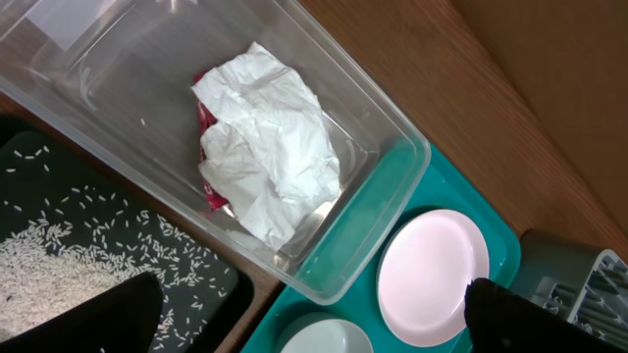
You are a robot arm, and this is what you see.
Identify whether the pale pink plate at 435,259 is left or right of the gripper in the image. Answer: right
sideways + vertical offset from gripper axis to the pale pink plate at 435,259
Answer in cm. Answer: 16.7 centimeters to the right / 22.6 centimeters down.
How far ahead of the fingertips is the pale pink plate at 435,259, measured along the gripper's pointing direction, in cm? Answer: About 27.9 centimeters.
